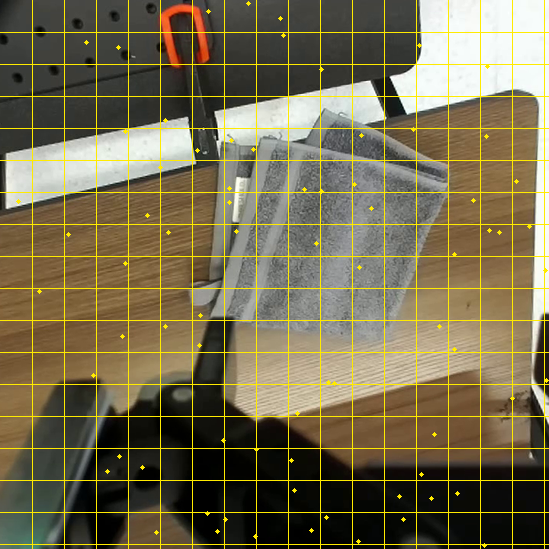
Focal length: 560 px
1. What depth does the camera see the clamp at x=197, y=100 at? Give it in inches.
Approximately 15.2 in.
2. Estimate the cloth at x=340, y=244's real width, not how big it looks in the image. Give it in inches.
Approximately 6.1 in.
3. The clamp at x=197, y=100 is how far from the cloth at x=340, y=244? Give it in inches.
Approximately 6.3 in.
